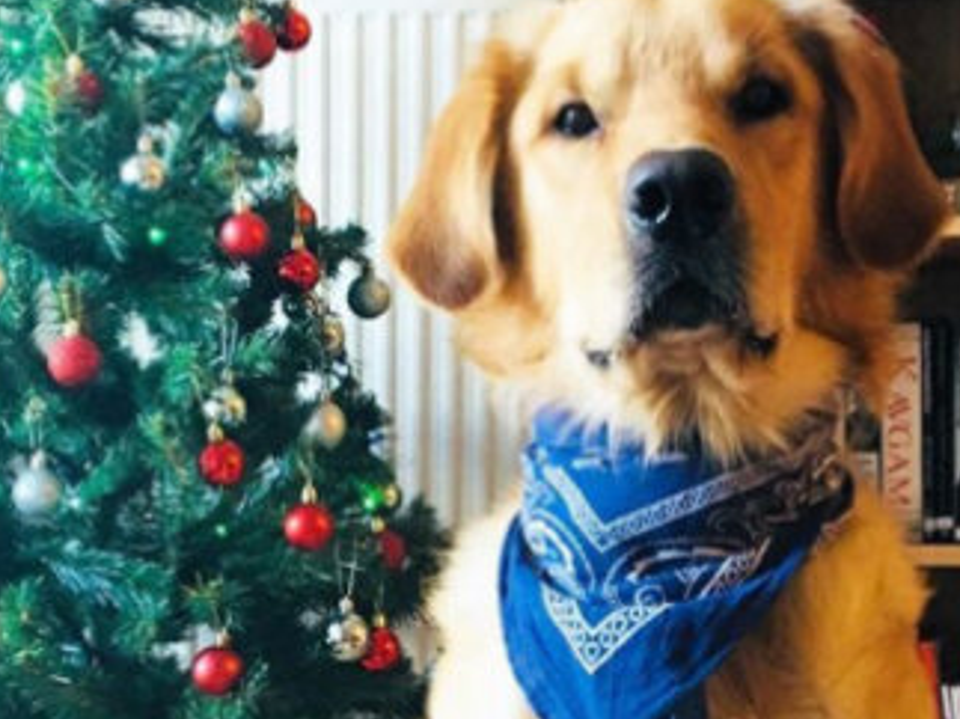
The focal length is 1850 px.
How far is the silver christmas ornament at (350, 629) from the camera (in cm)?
191.2
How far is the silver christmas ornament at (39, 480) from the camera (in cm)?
179.8
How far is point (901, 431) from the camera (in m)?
2.06
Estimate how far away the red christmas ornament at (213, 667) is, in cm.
182.4
